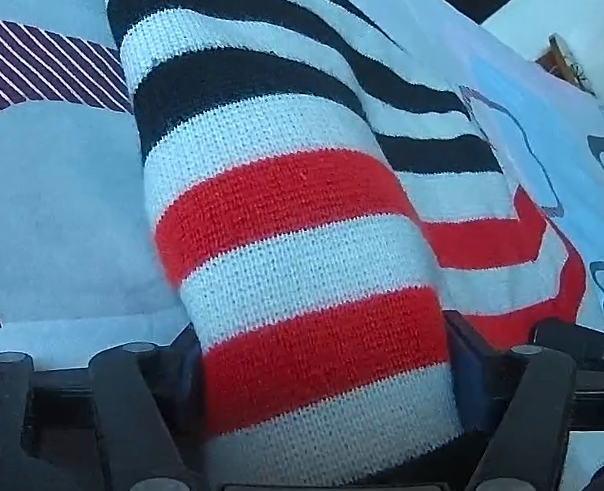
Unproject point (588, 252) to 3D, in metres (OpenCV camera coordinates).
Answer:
(0.249, 0.011, 0.474)

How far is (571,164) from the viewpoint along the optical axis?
0.578 metres

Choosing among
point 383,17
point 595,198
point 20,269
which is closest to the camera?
point 20,269

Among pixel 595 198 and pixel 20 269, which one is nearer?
pixel 20 269

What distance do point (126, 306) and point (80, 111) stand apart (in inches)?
2.17

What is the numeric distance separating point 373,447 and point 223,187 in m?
0.066

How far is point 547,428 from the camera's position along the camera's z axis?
0.252ft

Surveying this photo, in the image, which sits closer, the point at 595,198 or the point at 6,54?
the point at 6,54

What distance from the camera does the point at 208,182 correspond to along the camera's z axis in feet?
0.446

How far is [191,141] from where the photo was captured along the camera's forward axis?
0.455 ft

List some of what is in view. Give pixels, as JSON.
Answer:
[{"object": "sweater", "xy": [302, 188]}]

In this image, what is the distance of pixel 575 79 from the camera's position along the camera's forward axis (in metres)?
1.875

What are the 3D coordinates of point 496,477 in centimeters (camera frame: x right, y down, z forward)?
(2.4, 3.0, 6.8)

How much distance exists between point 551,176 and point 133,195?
43.3cm

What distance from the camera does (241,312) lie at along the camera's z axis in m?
0.126

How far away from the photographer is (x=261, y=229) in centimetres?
13.3

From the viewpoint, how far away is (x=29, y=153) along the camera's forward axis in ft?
0.430
